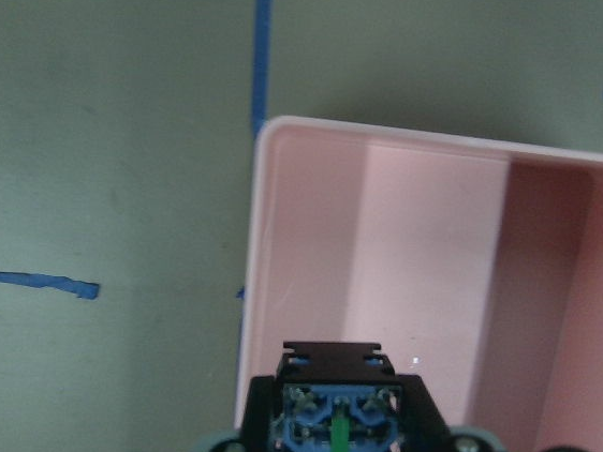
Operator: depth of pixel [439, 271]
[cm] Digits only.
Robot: 35.1
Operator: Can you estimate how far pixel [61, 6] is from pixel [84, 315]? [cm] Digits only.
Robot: 20.2
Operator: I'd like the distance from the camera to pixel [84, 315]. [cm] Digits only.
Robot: 34.5
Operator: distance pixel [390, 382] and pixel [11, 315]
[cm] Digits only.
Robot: 30.3
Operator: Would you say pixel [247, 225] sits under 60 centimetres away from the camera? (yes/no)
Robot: Yes
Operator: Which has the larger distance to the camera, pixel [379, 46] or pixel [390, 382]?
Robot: pixel [379, 46]
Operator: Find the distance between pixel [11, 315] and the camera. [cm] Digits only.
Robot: 34.2
